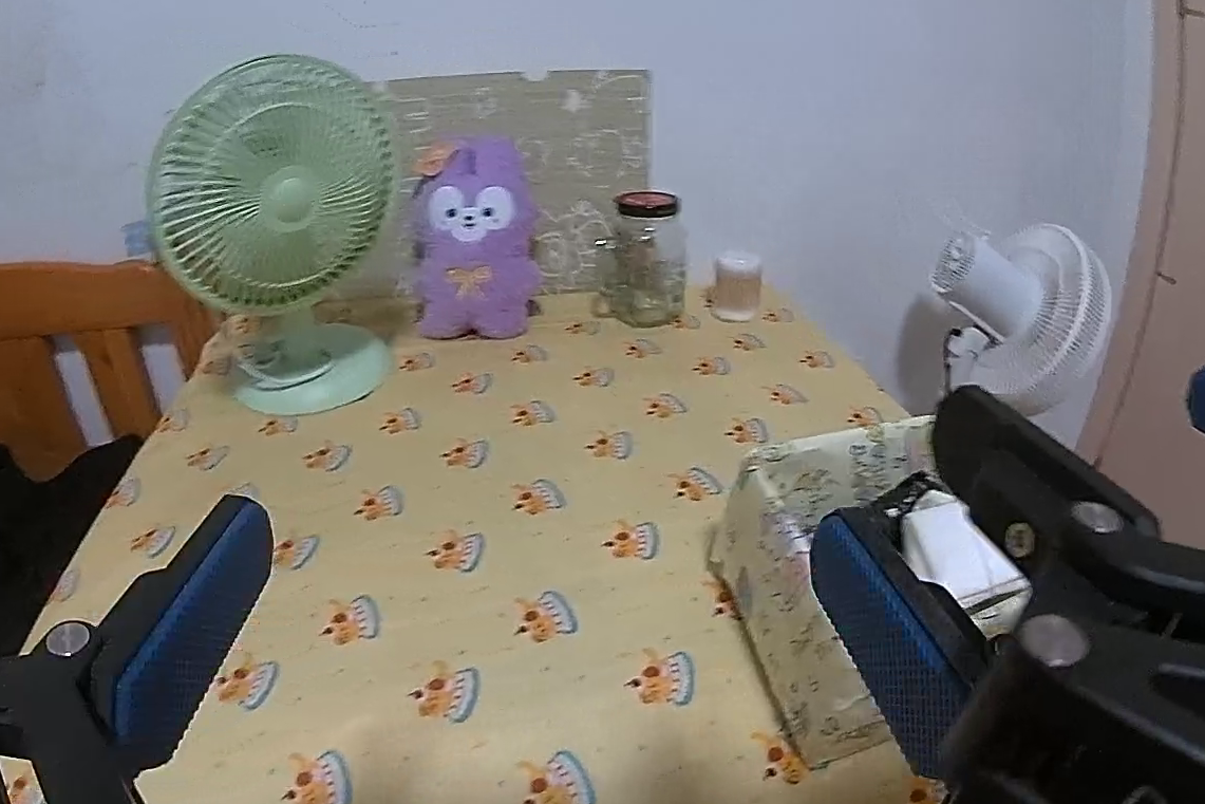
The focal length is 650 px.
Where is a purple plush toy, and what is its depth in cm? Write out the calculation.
Position in the image: (474, 213)
Endpoints: (472, 137), (480, 333)
Size in the image = √((480 - 472)² + (333 - 137)²) = 196 px
True size ≈ 22.7 cm
Distance from the camera = focal length · true size / size in the image = 650 · 22.7 / 196 = 75.3 cm
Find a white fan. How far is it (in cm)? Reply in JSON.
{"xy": [1037, 295], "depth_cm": 70.6}
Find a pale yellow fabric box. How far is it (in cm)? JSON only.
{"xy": [814, 714], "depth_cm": 23.7}
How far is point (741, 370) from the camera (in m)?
0.633
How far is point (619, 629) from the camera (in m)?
0.351
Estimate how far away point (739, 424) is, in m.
0.542
